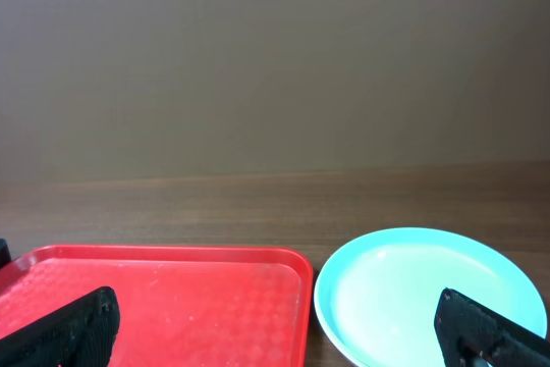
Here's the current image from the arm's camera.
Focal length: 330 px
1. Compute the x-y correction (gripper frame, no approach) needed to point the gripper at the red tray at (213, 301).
left by 6.9 cm / down by 18.8 cm
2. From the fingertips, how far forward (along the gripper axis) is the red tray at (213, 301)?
19.3 cm
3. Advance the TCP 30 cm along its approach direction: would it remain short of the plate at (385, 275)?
no
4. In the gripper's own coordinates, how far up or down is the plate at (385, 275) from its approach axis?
down by 16.3 cm
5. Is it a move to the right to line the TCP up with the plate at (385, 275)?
yes
